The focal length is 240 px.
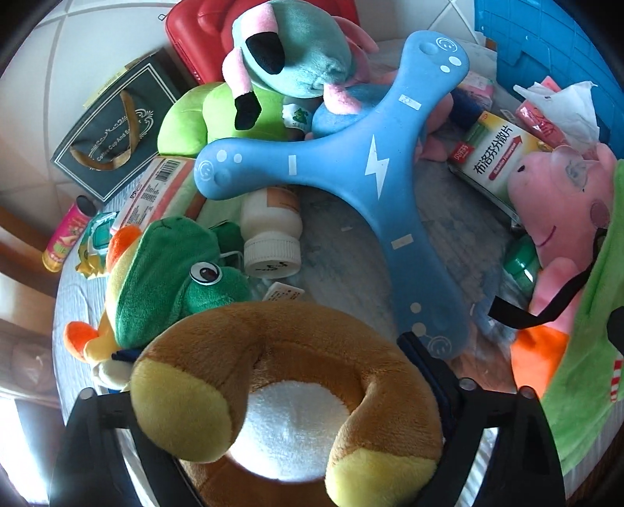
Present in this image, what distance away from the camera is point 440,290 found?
14.4 centimetres

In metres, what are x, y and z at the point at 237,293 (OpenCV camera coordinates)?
(-0.038, 0.015, 0.127)

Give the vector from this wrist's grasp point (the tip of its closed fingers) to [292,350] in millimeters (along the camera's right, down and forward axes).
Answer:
(-5, -5, -49)

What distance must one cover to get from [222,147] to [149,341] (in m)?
0.155

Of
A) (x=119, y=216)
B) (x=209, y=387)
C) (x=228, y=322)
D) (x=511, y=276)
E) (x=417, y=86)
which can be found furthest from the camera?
(x=119, y=216)

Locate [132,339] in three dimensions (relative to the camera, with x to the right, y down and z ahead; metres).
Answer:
(-0.107, 0.045, 0.114)

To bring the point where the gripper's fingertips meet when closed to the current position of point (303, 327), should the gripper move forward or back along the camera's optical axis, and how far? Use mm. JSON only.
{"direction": "back", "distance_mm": 43}

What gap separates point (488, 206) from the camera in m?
0.181

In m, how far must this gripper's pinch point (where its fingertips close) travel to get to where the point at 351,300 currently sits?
0.064

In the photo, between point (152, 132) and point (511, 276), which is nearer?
point (511, 276)

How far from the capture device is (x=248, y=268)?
17.6cm

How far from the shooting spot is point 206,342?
0.069 meters

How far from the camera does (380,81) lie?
0.601 ft

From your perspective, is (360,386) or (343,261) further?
(343,261)

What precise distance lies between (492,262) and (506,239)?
3.2 centimetres

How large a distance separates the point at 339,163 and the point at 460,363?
0.172 meters

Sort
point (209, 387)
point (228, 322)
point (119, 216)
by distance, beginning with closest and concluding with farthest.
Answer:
point (209, 387) → point (228, 322) → point (119, 216)

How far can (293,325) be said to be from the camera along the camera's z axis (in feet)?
0.288

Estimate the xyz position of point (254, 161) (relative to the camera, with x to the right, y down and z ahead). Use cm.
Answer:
(-4.0, -8.0, 16.8)

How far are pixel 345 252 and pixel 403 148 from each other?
97 millimetres

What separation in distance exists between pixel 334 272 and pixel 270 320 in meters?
0.114

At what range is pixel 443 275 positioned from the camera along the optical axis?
0.472ft

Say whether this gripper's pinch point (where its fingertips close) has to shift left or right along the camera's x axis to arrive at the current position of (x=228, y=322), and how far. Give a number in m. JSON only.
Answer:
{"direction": "left", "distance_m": 0.028}

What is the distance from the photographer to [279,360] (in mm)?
81

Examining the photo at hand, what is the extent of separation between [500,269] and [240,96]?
0.811 feet

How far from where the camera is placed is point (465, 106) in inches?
7.22

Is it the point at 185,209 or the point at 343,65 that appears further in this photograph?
the point at 185,209
